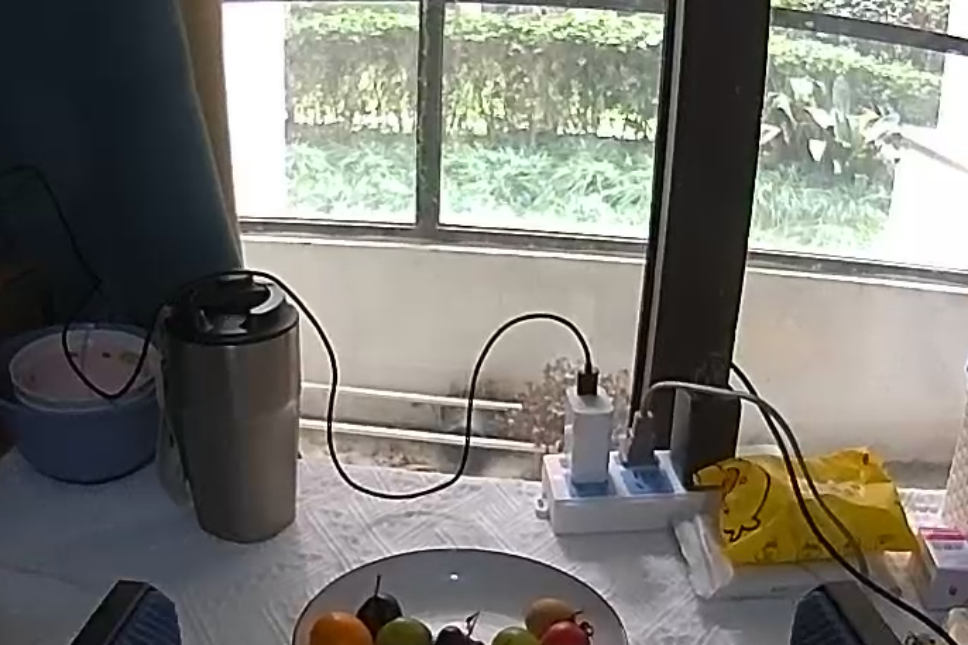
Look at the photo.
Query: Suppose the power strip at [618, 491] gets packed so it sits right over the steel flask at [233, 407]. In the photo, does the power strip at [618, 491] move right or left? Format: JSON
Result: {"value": "left"}
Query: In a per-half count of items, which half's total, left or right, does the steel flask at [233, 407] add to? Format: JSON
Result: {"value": "left"}
